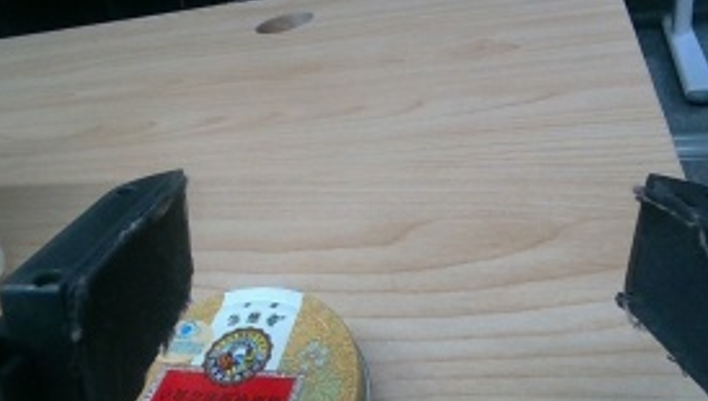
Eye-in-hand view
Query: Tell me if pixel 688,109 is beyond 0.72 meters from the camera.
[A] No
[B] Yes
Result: B
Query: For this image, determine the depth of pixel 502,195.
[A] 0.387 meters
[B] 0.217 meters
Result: B
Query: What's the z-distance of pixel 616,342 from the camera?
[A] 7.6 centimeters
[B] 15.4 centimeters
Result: B
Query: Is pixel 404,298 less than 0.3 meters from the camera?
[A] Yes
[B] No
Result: A
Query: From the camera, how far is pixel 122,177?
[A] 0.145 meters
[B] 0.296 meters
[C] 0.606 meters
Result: B
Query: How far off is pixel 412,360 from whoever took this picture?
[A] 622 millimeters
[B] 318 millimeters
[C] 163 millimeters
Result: C
